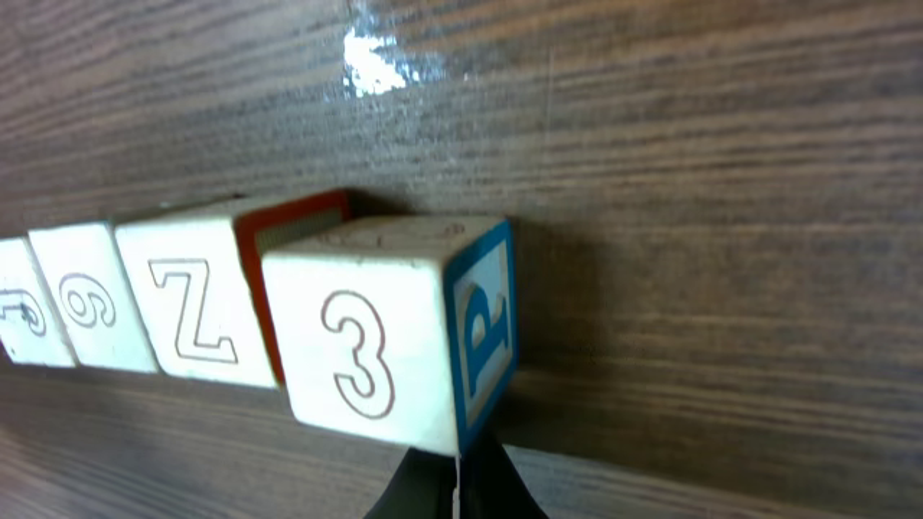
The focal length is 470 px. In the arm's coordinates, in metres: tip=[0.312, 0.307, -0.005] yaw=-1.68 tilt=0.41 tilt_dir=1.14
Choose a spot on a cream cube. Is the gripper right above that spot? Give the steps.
Cream cube: at (75, 247)
Spot straight below the gripper: (464, 416)
Gap right in the image ≈ -0.067 m
Gap up in the image ≈ 0.037 m
Image right, in the arm's axes = (cos(yaw), sin(yaw)) = (cos(-1.68), sin(-1.68)) = (-0.109, -0.994)
Image up, in the arm's axes = (-sin(yaw), cos(yaw)) = (0.994, -0.109)
Move = gap right * image right + gap up * image up = -0.067 * (-0.109, -0.994) + 0.037 * (0.994, -0.109) = (0.044, 0.063) m
Target = tip + move = (0.312, 0.307) + (0.044, 0.063) = (0.356, 0.370) m
Length of the move = sqrt(0.044^2 + 0.063^2) = 0.077 m
Lined up (within 0.02 m)? 0.077 >= 0.02, so no
